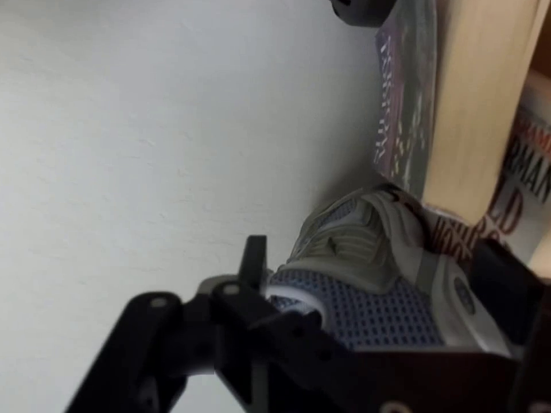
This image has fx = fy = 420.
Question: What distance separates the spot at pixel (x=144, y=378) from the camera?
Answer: 8.6 cm.

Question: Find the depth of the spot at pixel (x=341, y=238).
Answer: 25.7 cm.

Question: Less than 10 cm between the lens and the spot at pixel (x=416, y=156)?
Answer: No.

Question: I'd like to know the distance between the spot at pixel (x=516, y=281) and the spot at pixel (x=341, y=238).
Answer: 13.5 cm.

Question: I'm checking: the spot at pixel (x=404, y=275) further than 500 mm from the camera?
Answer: No.

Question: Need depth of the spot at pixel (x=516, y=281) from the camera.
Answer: 12.7 cm.

